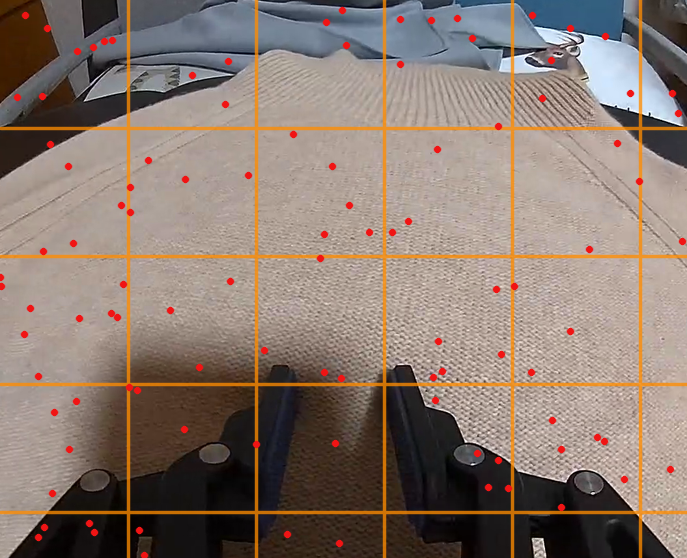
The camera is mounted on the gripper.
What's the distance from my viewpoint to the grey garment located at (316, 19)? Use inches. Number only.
21.3
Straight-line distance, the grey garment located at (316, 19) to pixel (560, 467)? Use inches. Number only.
25.7
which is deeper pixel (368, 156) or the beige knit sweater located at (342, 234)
pixel (368, 156)
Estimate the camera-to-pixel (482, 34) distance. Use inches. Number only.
18.5
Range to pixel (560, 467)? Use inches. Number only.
3.8
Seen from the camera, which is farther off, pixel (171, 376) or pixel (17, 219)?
pixel (17, 219)
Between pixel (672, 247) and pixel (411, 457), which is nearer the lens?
pixel (411, 457)
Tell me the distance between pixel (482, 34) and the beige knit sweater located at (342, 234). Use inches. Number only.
19.5
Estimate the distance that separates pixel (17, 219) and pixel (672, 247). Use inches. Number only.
14.1
